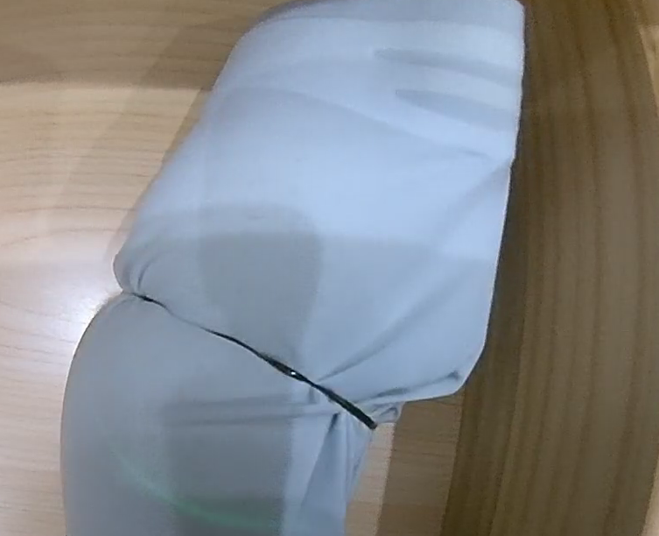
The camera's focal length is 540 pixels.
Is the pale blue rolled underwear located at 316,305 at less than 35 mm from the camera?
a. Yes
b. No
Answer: b.
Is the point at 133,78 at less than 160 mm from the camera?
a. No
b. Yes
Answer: b.
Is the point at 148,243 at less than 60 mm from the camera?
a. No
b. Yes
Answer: a.
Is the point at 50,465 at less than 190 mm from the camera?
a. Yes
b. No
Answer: a.
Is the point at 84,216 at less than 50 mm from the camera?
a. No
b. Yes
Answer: a.
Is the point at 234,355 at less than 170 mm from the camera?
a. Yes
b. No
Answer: a.
